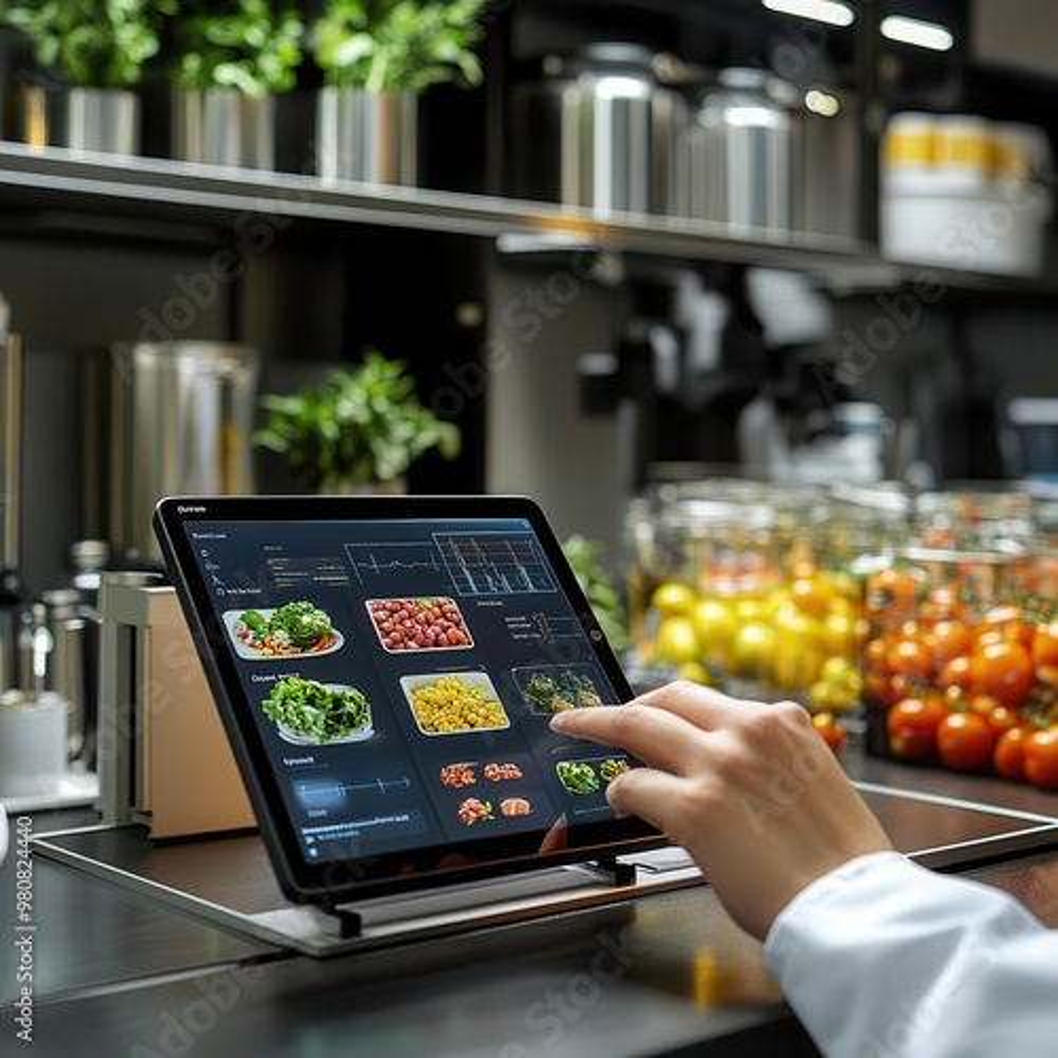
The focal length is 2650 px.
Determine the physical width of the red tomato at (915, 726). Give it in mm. About 49 millimetres across.
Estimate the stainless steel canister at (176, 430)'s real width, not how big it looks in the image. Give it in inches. That'd be about 5.3 inches.
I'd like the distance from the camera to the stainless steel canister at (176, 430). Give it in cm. Depth: 228.0 centimetres.
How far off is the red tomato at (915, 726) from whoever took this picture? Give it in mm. About 2049 millimetres from the camera.
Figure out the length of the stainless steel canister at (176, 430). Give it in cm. Probably 19.9 centimetres.
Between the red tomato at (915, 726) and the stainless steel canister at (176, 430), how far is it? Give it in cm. 68.6 centimetres or so.
